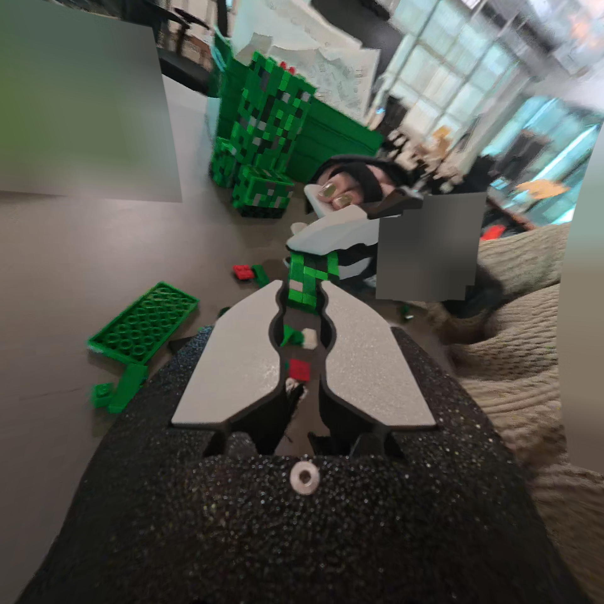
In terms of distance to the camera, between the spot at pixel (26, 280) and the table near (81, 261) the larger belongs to the table near (81, 261).
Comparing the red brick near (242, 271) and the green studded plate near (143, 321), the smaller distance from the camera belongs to the green studded plate.
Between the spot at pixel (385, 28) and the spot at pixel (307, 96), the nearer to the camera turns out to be the spot at pixel (307, 96).
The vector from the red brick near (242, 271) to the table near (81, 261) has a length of 11.5 centimetres.
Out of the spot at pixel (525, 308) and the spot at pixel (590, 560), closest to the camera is the spot at pixel (590, 560).
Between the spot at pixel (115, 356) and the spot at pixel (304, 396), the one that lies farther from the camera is the spot at pixel (304, 396).
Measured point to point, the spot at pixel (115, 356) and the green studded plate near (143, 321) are 2.7 centimetres apart.
